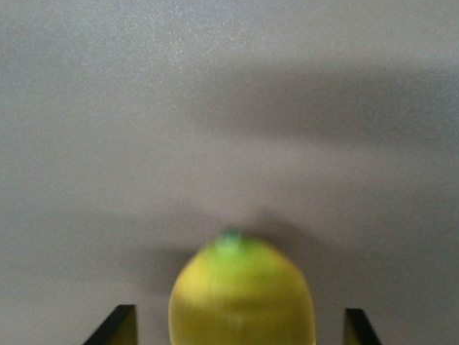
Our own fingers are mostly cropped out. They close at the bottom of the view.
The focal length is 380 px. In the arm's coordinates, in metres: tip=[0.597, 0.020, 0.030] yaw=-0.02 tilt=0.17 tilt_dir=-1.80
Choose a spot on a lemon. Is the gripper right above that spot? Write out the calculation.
Lemon: at (242, 323)
Where the gripper would land: (240, 329)
Offset right in the image ≈ 0.004 m
Offset up in the image ≈ 0.023 m
Image right, in the arm's axes = (cos(yaw), sin(yaw)) = (cos(-0.02), sin(-0.02)) = (1.000, -0.020)
Image up, in the arm's axes = (-sin(yaw), cos(yaw)) = (0.020, 1.000)
Move = offset right × image right + offset up × image up = 0.004 × (1.000, -0.020) + 0.023 × (0.020, 1.000) = (0.004, 0.023) m
Goal = tip + move = (0.597, 0.020) + (0.004, 0.023) = (0.601, 0.043) m
Length of the move = √(0.004² + 0.023²) = 0.023 m
Lined up (within 0.02 m)? 0.023 ≥ 0.02, so no
